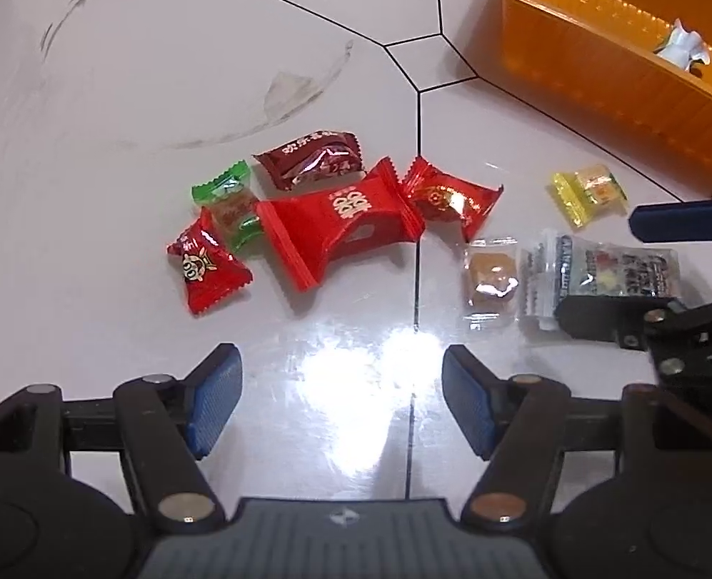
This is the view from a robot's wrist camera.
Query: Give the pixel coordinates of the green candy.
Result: <229, 202>
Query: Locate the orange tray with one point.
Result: <629, 88>
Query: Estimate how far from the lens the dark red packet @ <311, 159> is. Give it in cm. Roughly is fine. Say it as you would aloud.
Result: twenty-five centimetres
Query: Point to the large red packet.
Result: <336, 227>
